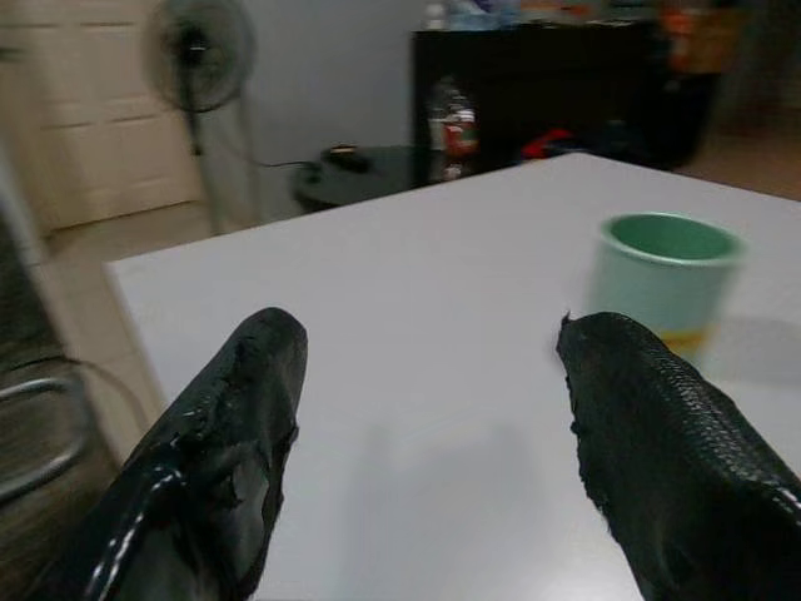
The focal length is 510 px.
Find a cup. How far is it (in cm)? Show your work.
Location: (658, 277)
Edge pixels: (598, 244), (719, 300)
Span in the image = sqrt((719 - 598)**2 + (300 - 244)**2) = 133 px
Physical span ~ 7.4 cm
Depth = focal length * physical span / span in the image = 510 * 7.4 / 133 = 28.4 cm
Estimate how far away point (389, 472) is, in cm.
26.5
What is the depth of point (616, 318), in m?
0.09
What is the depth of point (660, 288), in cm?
28.8
